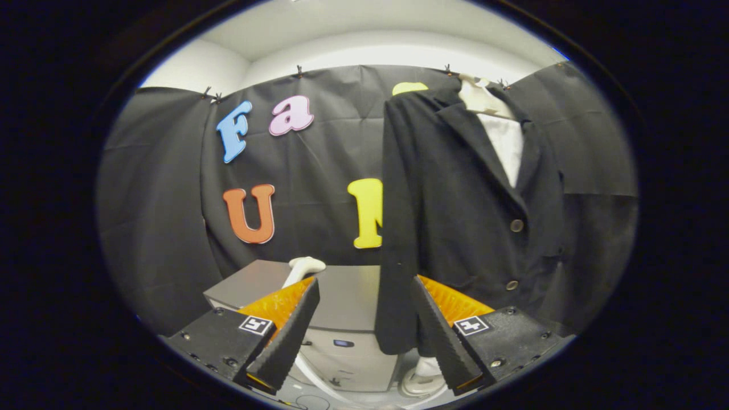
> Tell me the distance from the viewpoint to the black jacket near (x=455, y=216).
24 centimeters
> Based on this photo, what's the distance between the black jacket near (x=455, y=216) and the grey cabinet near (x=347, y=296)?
32 centimeters
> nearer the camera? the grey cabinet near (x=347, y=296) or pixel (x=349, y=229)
The grey cabinet near (x=347, y=296)
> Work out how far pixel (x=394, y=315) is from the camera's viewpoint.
25 centimeters
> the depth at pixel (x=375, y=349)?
24 centimeters
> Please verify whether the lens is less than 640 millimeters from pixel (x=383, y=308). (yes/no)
Yes
